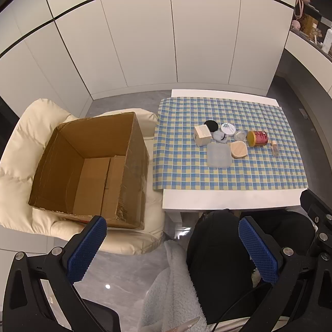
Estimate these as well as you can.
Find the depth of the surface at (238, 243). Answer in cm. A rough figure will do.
~30 cm
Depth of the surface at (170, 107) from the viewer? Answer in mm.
~632 mm
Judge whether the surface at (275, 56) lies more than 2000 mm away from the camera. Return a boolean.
False
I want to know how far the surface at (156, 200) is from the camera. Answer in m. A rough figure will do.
~0.53 m
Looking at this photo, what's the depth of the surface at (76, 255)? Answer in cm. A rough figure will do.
~7 cm
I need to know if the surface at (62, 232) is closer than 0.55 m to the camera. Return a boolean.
True
